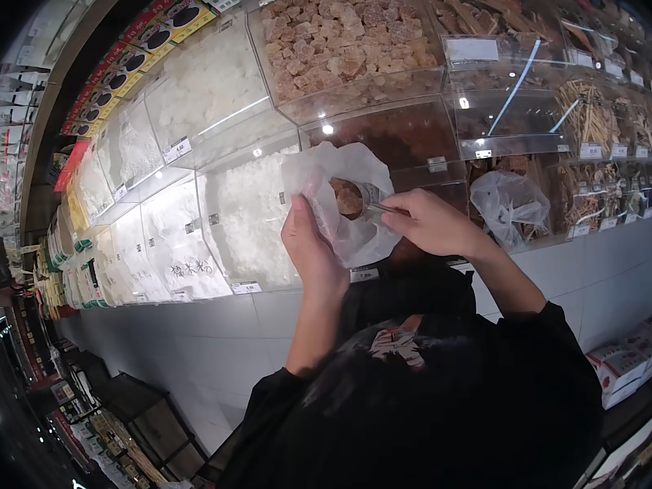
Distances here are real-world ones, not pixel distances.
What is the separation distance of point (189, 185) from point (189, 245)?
19.2 centimetres

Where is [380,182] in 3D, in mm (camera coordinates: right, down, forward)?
(78, -91, 354)

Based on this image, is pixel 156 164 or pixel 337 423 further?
pixel 156 164

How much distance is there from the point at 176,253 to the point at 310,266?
691 mm

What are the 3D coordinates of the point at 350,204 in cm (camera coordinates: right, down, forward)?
(3.7, -6.1, 37.8)

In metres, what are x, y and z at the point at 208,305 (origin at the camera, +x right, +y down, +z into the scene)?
(-0.991, 0.504, 1.919)

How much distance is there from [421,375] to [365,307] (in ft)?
0.781

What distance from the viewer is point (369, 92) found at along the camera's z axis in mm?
442

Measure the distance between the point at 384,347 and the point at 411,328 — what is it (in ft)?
0.200

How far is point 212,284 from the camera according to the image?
740 millimetres

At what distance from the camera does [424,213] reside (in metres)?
0.274

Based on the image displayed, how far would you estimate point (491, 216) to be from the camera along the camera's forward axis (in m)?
0.495

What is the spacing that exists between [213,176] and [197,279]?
1.094ft

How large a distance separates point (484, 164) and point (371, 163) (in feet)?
1.459

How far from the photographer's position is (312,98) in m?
0.439

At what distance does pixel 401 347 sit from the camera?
0.993ft

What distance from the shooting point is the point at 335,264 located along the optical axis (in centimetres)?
28.2

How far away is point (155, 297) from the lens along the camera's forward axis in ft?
2.751

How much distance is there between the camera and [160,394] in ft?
7.718
